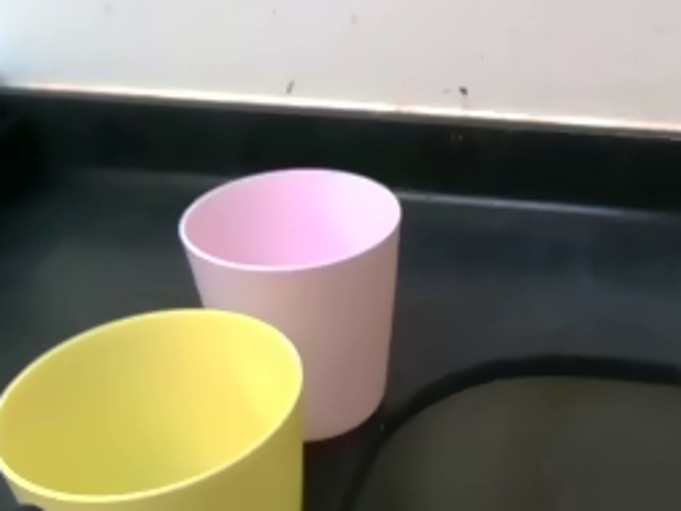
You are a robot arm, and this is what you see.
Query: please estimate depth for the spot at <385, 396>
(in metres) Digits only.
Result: 0.362
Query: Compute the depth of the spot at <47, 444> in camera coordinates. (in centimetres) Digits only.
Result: 24.9
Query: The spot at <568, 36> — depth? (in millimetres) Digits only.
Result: 460
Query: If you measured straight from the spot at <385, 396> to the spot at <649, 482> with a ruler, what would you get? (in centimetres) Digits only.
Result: 11.1
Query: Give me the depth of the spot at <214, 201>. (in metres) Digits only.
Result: 0.340
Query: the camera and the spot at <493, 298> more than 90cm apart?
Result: nope
